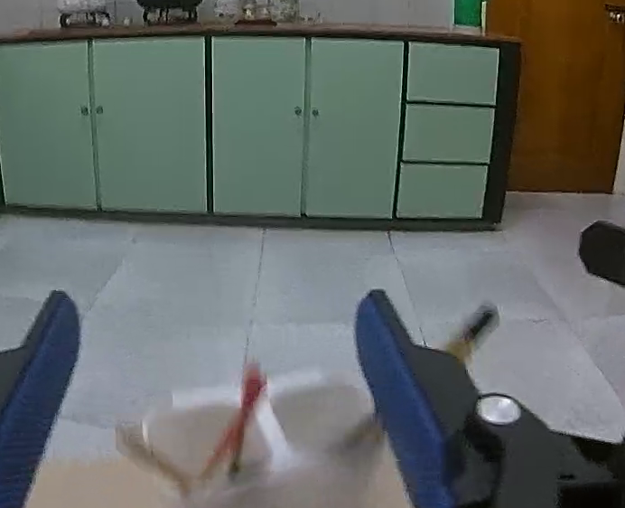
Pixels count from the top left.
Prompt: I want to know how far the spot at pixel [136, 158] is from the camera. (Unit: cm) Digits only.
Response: 204.1

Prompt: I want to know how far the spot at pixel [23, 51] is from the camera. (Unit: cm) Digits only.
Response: 183.1

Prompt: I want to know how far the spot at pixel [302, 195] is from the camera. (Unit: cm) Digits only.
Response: 211.8

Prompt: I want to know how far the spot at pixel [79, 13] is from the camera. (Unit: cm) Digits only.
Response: 195.8

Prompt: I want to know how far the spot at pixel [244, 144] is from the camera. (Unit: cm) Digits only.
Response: 202.4

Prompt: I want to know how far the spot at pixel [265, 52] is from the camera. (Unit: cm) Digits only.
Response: 187.4

